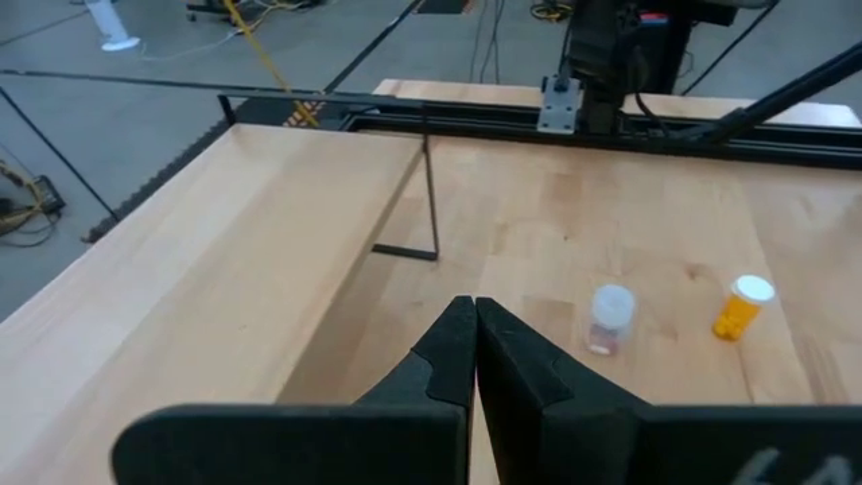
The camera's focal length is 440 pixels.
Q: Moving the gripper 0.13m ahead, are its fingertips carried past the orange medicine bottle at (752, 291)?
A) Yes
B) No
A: B)
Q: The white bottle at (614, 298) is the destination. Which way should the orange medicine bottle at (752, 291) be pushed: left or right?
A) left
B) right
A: A)
